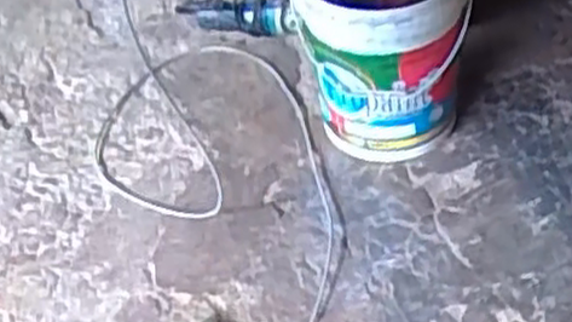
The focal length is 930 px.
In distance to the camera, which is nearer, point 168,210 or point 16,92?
point 168,210

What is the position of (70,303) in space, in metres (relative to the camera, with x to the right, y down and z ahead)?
(-0.365, 0.243, 1.624)

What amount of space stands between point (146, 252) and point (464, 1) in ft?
2.331

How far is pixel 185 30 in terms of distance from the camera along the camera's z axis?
2134 millimetres

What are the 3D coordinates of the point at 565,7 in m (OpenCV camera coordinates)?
(0.625, -0.343, 2.027)

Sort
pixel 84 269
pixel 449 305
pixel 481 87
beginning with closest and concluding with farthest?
pixel 449 305
pixel 84 269
pixel 481 87

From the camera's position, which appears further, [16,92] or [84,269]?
[16,92]

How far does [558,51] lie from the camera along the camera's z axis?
1.992 m

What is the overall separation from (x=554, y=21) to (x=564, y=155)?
428mm

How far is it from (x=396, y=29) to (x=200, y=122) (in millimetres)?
512

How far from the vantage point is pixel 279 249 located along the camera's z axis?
161.6cm

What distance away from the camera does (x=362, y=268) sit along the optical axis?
158.0 cm

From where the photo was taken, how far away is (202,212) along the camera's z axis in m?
1.669

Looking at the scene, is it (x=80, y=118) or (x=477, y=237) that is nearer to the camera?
(x=477, y=237)

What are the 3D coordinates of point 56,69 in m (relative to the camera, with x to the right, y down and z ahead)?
(-0.490, -0.196, 2.053)

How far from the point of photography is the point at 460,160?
176.8cm

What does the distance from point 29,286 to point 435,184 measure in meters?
0.749

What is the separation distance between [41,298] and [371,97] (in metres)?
0.666

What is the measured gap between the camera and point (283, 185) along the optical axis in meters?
1.749

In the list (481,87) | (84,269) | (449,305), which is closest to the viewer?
(449,305)

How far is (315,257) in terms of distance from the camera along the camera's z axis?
161.0 centimetres

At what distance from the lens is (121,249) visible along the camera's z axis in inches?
65.85

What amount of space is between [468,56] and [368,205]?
50.1cm
